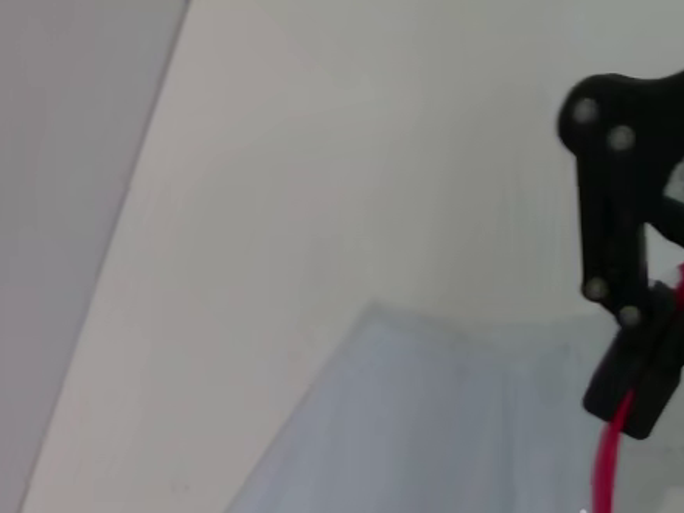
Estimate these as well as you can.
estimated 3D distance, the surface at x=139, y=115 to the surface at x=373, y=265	17.6 cm
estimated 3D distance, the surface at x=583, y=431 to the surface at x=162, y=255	23.5 cm
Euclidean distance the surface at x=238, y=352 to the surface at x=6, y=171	13.1 cm
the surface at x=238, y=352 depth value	44.8 cm
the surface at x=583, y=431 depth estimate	37.4 cm
